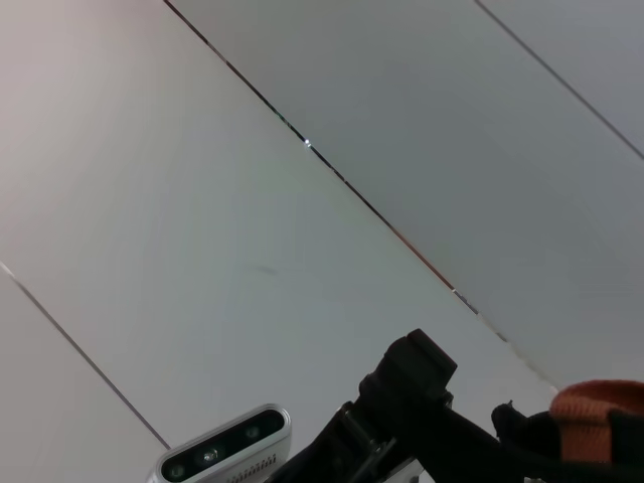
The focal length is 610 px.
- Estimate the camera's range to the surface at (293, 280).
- Estimated at 83 cm.
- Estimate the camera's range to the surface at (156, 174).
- Estimated at 83 cm.
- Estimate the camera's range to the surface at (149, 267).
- Estimated at 80 cm.
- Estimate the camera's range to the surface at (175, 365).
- Estimated at 78 cm.
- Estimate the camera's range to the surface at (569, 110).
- Estimated at 59 cm.
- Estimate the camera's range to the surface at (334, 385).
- Estimated at 80 cm.
